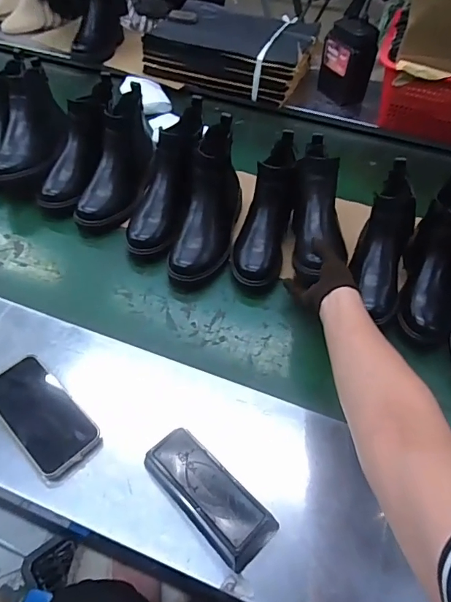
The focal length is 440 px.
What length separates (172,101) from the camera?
1.105 metres

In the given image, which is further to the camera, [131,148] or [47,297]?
[131,148]

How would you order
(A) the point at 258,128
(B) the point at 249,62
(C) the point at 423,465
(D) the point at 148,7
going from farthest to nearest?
(D) the point at 148,7 → (A) the point at 258,128 → (B) the point at 249,62 → (C) the point at 423,465

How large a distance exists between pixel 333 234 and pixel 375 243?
2.71 inches

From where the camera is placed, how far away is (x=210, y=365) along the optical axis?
635mm

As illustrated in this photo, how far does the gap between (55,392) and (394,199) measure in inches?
21.73

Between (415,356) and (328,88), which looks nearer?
(415,356)

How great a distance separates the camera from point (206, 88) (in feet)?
3.564

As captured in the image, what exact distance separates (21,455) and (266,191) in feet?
1.701

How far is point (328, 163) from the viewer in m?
0.700

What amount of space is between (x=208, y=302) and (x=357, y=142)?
61.6 cm

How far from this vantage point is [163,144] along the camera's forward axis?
75.9 centimetres

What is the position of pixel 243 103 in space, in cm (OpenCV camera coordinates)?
(4.3, -47.7, 107.2)

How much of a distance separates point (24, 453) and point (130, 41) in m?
1.214

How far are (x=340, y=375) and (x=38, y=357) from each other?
1.301 ft

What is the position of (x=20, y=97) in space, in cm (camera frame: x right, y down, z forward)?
(-39.4, -38.9, 84.9)

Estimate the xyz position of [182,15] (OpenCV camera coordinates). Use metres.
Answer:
(-0.109, -0.728, 1.132)

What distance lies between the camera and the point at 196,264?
2.436ft

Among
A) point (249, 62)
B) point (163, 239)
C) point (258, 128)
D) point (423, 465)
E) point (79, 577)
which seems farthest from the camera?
point (258, 128)

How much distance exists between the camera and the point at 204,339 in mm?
676

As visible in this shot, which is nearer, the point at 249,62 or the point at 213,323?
the point at 213,323

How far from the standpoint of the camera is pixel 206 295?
2.421 ft

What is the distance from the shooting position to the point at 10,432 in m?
0.541
